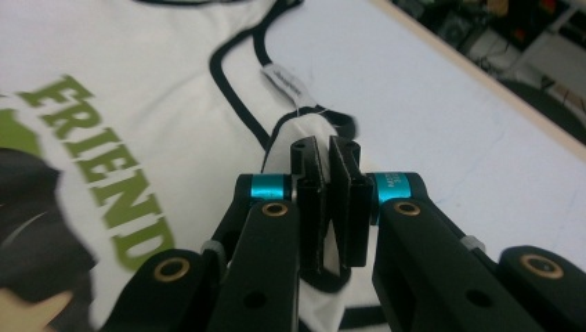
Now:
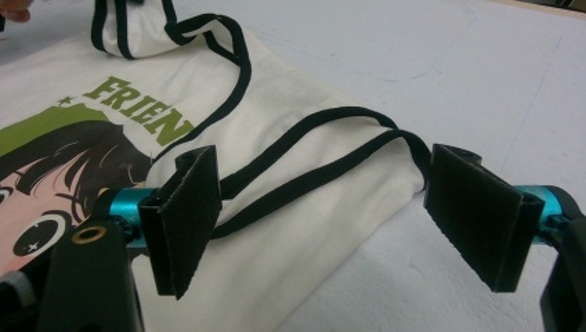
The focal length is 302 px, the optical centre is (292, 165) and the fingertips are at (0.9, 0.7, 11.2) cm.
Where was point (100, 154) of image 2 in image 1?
[16, 219]
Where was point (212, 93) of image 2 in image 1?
[196, 155]
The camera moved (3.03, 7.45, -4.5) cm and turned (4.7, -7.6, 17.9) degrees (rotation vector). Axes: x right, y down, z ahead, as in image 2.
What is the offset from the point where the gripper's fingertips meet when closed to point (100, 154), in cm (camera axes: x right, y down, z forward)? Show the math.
In image 1: (16, 219)
Lens distortion: small
Without the rotation = (16, 219) rotated by (-4.7, 7.6, -17.9) degrees = (105, 309)
Parallax in y = 309 − 154 = 155 px
Pixels from centre = 309 − 165 = 144 px
Depth = (focal length × move down − pixels from centre × move ahead) / parallax = (302 × 7.45 − 144 × (-4.5)) / 155 = (2249.9 − (-648)) / 155 = 2897.9 / 155 = 18.7 cm
Right of the camera = (x − centre x) × depth / focal length = (100 − 292) × 18.7 / 302 = -11.9 cm
Down from the camera = (y − centre y) × depth / focal length = (154 − 165) × 18.7 / 302 = -0.7 cm
From the fingertips = (right, down, depth) − fingertips = (-11.9, -0.7, 18.7) − (0.9, 0.7, 11.2) = (-12.8, -1.4, 7.5) cm
Between the fingers? no
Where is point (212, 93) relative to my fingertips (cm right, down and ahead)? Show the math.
In image 1: (196, 155)
Lens distortion: small
Without the rotation = (196, 155) rotated by (-4.7, 7.6, -17.9) degrees = (243, 202)
Parallax in y = 202 − 93 = 109 px
Pixels from centre = 202 − 165 = 37 px
Depth = (focal length × move down − pixels from centre × move ahead) / parallax = (302 × 7.45 − 37 × (-4.5)) / 109 = (2249.9 − (-166.5)) / 109 = 2416.4 / 109 = 22.2 cm
Right of the camera = (x − centre x) × depth / focal length = (212 − 292) × 22.2 / 302 = -5.9 cm
Down from the camera = (y − centre y) × depth / focal length = (93 − 165) × 22.2 / 302 = -5.3 cm
From the fingertips = (right, down, depth) − fingertips = (-5.9, -5.3, 22.2) − (0.9, 0.7, 11.2) = (-6.8, -6.0, 11.0) cm
Between the fingers? no
